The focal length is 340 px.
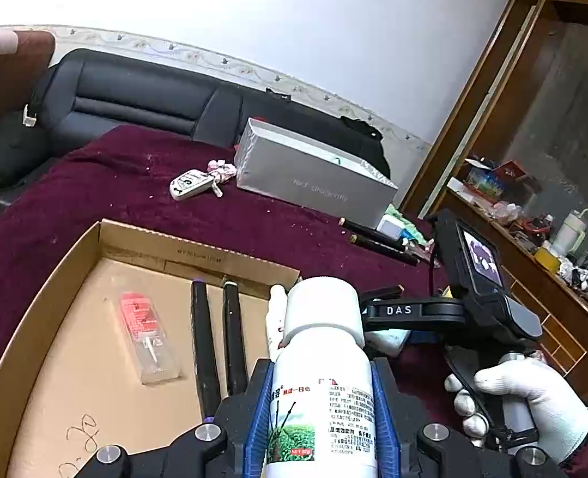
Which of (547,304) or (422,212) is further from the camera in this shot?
(422,212)

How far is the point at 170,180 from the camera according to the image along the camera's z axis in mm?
471

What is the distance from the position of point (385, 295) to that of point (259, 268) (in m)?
0.19

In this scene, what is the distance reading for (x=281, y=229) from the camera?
0.48 metres

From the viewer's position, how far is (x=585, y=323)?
2.509 feet

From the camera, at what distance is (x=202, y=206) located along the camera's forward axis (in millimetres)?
444

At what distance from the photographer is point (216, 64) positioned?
1.49 meters

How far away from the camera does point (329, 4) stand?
1.42 meters

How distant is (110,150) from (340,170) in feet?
1.26

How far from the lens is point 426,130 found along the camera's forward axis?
190.0 cm

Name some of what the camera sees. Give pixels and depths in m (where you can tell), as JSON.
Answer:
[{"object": "red-labelled clear pack", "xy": [145, 330]}, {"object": "small white bottle", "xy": [276, 319]}, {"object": "open cardboard box", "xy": [44, 352], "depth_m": 0.162}]

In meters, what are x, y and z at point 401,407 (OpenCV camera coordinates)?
(0.030, 0.047, 0.081)

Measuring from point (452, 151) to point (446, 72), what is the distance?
1.719 feet

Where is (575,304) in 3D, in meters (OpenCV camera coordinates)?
(0.943, 0.185, 0.810)

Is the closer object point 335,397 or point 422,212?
point 335,397

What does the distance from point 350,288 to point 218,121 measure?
4.623 ft

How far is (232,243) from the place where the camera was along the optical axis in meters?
0.39

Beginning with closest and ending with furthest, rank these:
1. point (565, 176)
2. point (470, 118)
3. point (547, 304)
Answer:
point (547, 304) < point (565, 176) < point (470, 118)
